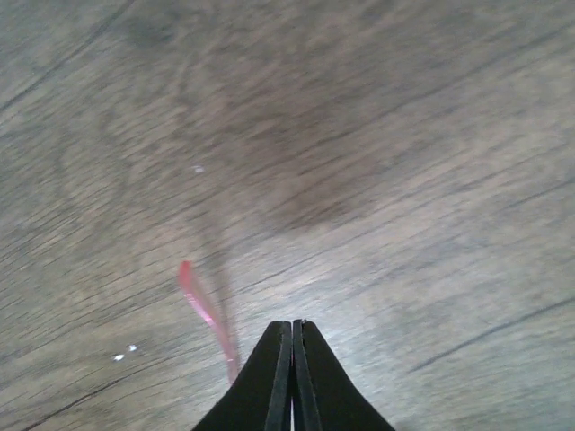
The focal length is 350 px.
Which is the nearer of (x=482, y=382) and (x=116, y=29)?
(x=116, y=29)

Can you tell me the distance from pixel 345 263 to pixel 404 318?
31mm

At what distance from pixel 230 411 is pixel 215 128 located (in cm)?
8.8

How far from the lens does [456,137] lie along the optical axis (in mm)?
111

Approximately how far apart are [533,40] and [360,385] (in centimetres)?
13.2

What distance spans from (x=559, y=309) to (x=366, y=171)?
0.085 meters

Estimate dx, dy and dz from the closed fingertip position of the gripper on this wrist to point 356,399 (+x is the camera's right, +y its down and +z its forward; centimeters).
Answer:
(1.0, -0.4, -3.7)

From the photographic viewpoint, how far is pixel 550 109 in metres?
0.106

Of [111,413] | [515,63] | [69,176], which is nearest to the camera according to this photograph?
[515,63]

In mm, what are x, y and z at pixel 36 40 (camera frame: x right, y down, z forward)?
(-82, -58, 114)

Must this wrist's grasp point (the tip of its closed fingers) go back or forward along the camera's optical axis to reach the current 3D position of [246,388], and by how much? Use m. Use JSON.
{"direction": "back", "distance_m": 0.035}

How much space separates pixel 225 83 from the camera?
112 mm

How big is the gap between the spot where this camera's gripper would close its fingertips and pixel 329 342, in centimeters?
4.5

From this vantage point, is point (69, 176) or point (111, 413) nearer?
point (69, 176)

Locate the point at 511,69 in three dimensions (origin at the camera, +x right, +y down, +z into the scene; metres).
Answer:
(0.068, -0.044, 0.104)

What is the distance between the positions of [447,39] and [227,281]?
0.108m

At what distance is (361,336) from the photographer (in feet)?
0.437

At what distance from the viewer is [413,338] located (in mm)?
131

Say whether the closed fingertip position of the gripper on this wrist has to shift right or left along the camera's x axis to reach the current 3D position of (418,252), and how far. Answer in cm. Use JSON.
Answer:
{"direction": "right", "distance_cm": 4.5}

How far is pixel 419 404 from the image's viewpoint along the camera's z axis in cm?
13.9

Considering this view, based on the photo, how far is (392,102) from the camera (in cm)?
11.0

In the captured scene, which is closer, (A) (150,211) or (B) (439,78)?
(B) (439,78)

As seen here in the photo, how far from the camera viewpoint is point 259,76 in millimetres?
111

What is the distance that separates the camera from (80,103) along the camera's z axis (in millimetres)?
119

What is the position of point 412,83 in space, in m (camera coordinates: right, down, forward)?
(0.039, -0.041, 0.108)

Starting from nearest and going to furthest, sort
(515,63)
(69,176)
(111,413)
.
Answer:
(515,63)
(69,176)
(111,413)
